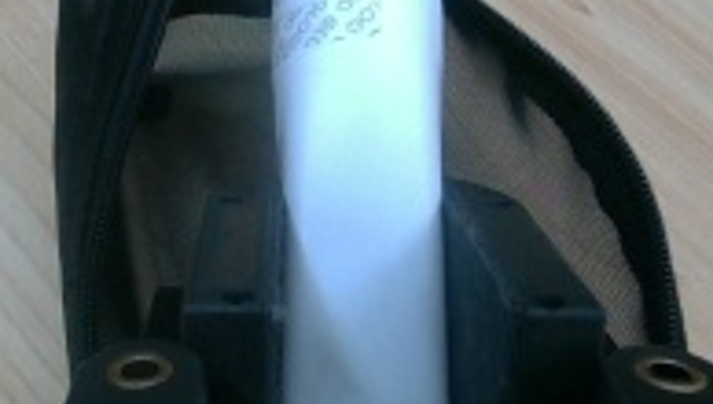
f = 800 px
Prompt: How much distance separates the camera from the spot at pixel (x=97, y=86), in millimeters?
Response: 124 mm.

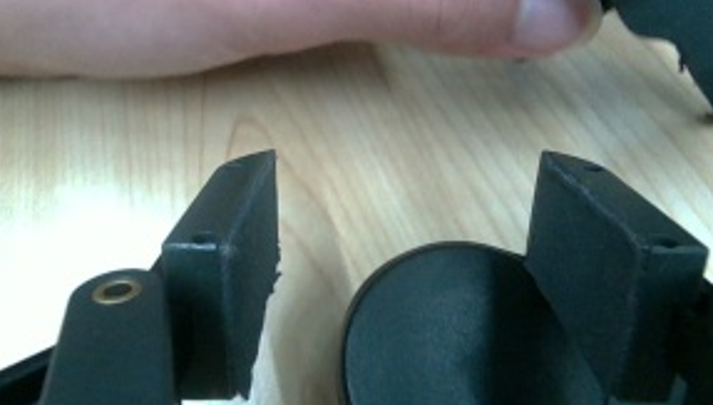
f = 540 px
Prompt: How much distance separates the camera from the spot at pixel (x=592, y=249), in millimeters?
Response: 79 mm.

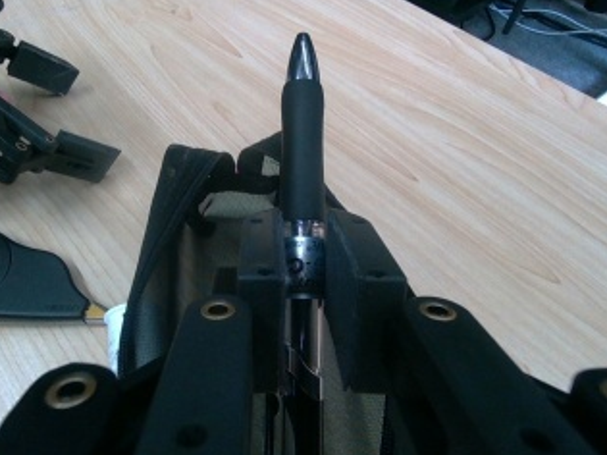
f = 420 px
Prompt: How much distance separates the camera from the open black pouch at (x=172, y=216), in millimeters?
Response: 151 mm.

